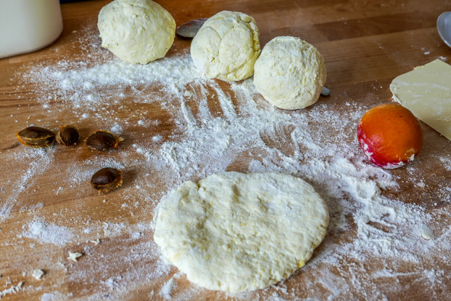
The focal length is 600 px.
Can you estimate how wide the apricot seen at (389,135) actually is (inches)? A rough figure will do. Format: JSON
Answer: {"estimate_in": 2}
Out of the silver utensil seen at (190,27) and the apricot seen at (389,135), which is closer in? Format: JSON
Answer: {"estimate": "apricot"}
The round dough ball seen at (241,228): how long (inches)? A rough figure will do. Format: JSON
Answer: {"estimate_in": 4}
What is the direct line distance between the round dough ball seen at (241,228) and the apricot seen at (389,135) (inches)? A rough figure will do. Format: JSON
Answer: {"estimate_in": 5}
